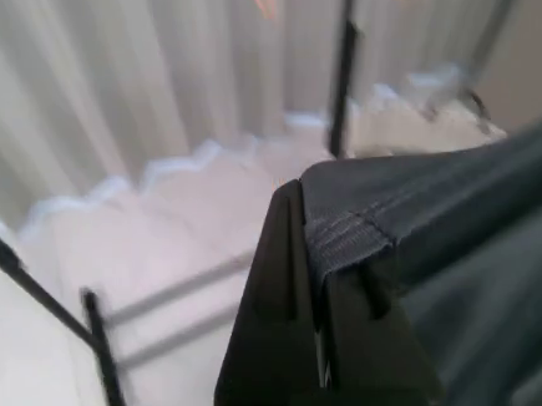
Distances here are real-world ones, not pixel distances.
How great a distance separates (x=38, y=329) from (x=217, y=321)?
527 mm

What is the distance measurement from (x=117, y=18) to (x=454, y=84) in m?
1.465

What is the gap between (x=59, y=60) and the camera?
3.602 feet

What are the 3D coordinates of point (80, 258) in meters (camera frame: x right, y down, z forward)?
(-0.624, 0.183, 1.317)

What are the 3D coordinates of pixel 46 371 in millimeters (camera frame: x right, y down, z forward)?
(-610, 461, 1086)

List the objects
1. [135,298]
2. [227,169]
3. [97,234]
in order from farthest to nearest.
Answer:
[227,169] → [97,234] → [135,298]

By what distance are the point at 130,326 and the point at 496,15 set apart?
5.741 feet

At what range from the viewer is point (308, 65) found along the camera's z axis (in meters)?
1.476

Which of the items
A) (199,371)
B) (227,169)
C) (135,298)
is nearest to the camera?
(199,371)

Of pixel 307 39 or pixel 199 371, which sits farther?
pixel 307 39

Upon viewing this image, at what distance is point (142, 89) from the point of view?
4.205 feet

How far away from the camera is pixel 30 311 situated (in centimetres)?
120.2

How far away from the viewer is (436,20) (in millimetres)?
1578

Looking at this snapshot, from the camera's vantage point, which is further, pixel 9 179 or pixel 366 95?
pixel 366 95

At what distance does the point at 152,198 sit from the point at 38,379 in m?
0.659

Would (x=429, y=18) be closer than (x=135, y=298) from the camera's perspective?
No

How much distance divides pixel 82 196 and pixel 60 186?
3.21 inches

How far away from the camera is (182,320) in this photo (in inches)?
46.05

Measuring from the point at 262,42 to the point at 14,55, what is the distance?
0.711 m

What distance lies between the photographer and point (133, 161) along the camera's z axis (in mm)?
1421

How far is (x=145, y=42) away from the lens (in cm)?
116.7

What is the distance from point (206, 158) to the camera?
1.577 m

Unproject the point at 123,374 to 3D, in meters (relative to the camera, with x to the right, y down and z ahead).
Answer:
(-0.393, 0.461, 1.074)
